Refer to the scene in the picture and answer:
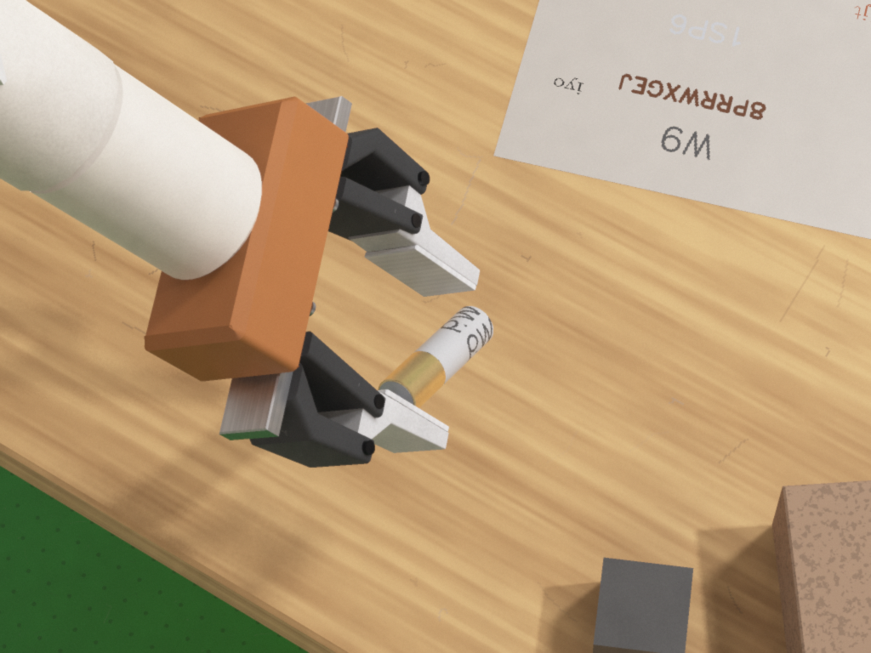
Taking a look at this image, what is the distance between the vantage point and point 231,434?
0.687 meters

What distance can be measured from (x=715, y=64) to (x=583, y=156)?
0.216 ft

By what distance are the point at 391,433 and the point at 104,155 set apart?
0.495 feet

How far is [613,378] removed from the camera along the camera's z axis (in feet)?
2.822

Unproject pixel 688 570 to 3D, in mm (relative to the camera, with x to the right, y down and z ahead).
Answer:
(87, 84, 800)

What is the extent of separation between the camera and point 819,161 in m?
0.892

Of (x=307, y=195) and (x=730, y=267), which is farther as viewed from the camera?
(x=730, y=267)

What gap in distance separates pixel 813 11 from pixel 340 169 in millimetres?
294

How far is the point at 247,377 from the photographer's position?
2.267ft

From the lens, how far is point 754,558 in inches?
32.68

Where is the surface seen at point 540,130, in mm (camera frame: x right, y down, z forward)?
(41, -76, 903)

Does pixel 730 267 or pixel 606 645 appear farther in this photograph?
pixel 730 267

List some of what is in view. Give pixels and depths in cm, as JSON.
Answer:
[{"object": "battery", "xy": [440, 356], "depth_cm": 74.9}]

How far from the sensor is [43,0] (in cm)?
93.7

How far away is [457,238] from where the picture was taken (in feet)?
2.907

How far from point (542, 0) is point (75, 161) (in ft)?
1.134

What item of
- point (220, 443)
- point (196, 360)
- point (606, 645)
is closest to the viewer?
point (196, 360)

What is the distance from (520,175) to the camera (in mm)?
896
